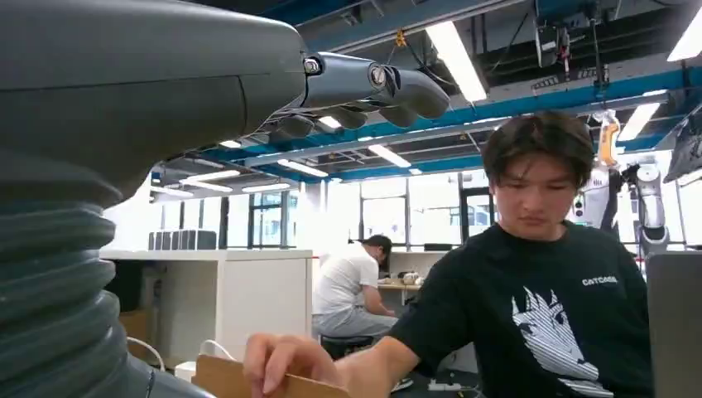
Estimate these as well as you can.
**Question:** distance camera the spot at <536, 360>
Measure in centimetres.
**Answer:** 63.3 cm

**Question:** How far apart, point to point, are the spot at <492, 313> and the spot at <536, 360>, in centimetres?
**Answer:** 10.3 cm

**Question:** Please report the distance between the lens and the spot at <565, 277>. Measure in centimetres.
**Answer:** 66.2 cm

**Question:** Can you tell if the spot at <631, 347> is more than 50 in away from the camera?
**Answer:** no

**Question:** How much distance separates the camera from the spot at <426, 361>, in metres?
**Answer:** 0.642 m

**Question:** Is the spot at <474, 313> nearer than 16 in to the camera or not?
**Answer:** no

